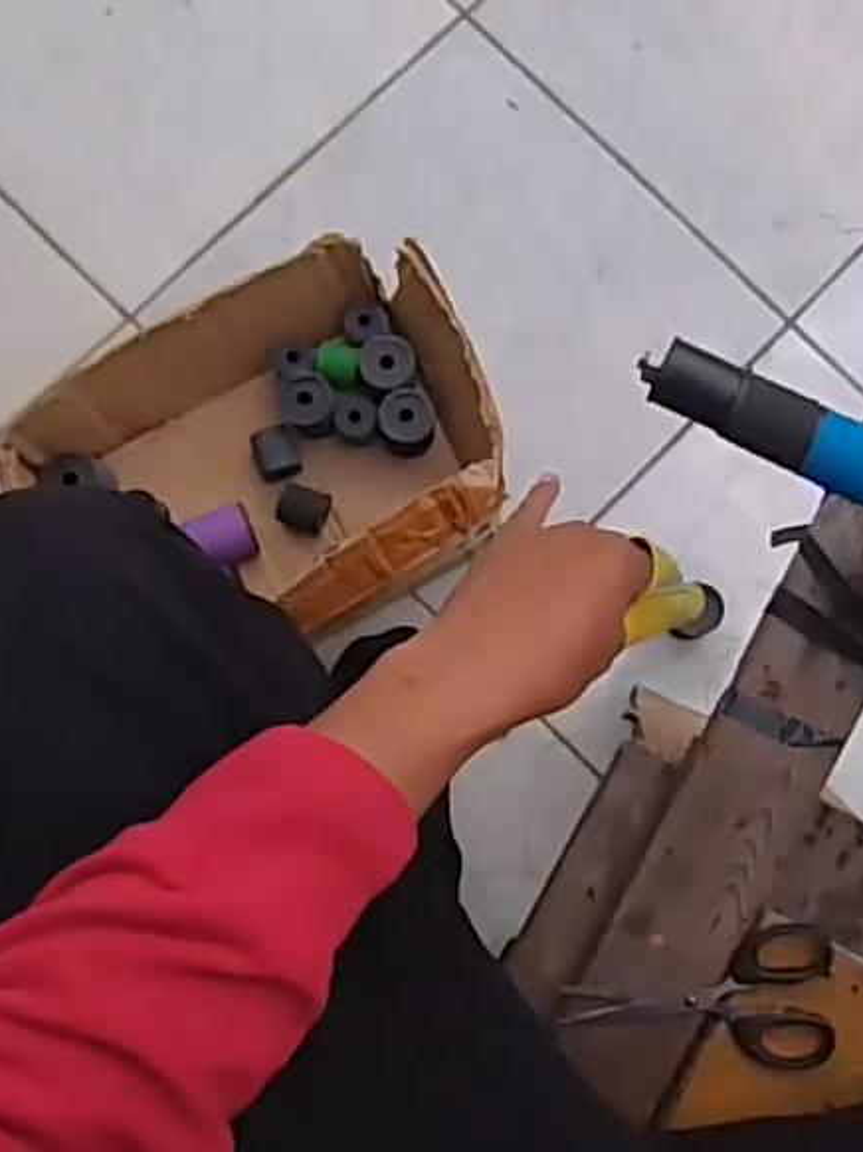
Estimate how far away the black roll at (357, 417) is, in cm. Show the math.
Edge pixels: (355, 391), (355, 444)
Actual span across the line of sight ≈ 4.4 cm
Apparent span = 444 - 391 = 53 px
Focal length ≈ 1110 px
Distance = focal length × actual span / apparent span = 1110 × 4.4 / 53 = 92.2 cm
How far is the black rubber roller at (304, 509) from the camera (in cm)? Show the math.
Edge pixels: (277, 501), (328, 519)
Actual span across the line of sight ≈ 4.5 cm
Apparent span = √((328 - 277)² + (519 - 501)²) = 54 px
Distance = focal length × actual span / apparent span = 1110 × 4.5 / 54 = 92.5 cm
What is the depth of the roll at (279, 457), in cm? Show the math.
Edge pixels: (269, 426), (284, 480)
Actual span across the line of sight ≈ 4.6 cm
Apparent span = √((284 - 269)² + (480 - 426)²) = 56 px
Distance = focal length × actual span / apparent span = 1110 × 4.6 / 56 = 91.2 cm
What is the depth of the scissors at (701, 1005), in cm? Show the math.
Edge pixels: (558, 1022), (829, 1022)
Actual span across the line of sight ≈ 14.3 cm
Apparent span = 829 - 558 = 271 px
Distance = focal length × actual span / apparent span = 1110 × 14.3 / 271 = 58.6 cm
